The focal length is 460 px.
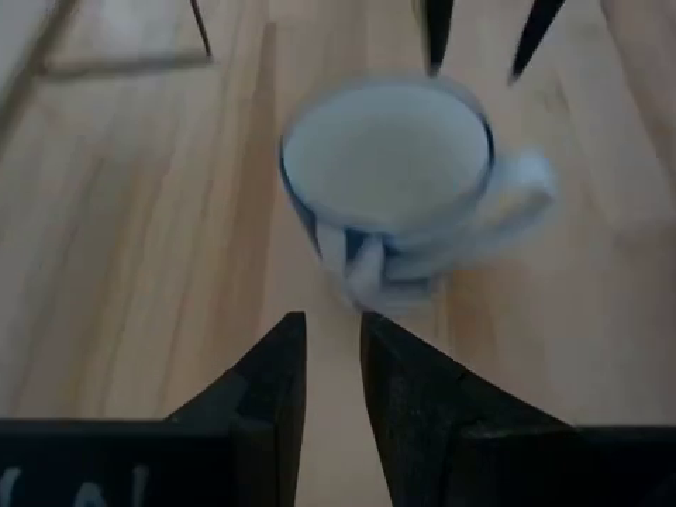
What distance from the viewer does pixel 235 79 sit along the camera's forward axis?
14.99 inches

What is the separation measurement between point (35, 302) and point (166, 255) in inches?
3.60

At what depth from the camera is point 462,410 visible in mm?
64

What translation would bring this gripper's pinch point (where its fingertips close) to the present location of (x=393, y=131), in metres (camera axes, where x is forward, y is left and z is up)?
(0.089, -0.023, 0.072)

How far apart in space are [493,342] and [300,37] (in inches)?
12.02

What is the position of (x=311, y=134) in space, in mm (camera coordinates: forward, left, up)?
(199, 12, 52)

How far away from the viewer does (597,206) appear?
0.946 feet

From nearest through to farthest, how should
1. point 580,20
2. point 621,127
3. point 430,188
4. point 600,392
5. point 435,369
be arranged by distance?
point 435,369
point 430,188
point 600,392
point 621,127
point 580,20

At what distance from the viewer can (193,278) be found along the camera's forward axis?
284mm

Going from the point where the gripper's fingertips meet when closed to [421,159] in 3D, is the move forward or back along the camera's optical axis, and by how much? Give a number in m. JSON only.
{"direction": "forward", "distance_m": 0.080}

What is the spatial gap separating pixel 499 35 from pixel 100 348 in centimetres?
37.4

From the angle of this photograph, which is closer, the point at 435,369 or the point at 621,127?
the point at 435,369

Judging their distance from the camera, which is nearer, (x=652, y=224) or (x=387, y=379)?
(x=387, y=379)

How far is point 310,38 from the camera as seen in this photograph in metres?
0.399

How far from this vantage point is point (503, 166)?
19.3 centimetres

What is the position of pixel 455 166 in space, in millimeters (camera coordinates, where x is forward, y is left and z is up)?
(187, -46, 35)

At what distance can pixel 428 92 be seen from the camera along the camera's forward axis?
0.203m

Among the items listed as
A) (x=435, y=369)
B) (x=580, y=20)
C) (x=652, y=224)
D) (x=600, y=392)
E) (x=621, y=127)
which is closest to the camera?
(x=435, y=369)

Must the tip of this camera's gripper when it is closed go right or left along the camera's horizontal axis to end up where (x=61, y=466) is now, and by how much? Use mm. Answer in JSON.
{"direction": "left", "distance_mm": 22}

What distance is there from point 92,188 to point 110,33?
0.673 feet

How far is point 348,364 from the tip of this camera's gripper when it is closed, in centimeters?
14.5

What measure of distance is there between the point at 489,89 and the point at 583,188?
4.08 inches

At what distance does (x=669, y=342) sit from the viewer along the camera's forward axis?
0.244 metres

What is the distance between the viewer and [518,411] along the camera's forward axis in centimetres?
6.4

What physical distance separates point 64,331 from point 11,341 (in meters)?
0.035

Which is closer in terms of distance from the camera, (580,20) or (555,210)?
(555,210)

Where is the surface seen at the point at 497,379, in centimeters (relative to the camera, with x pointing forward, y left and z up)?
(24.0, -8.1, -6.5)
